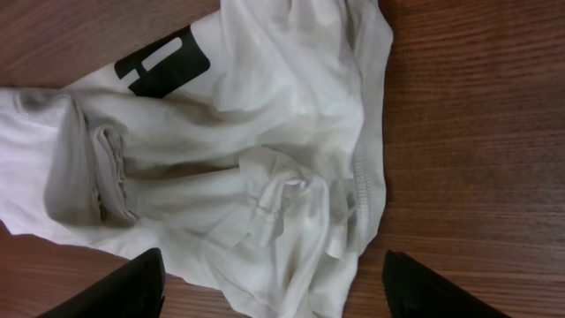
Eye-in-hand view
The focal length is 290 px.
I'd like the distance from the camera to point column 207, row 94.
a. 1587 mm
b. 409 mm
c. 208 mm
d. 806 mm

c.

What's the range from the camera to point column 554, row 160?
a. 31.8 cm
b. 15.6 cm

b.

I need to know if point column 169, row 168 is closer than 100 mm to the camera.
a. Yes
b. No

b.

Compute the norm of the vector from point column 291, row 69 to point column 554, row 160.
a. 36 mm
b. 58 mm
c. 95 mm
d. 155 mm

d.

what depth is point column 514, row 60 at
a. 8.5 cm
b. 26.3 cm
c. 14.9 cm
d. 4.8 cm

c.

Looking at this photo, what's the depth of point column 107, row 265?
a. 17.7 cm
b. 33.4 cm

b.

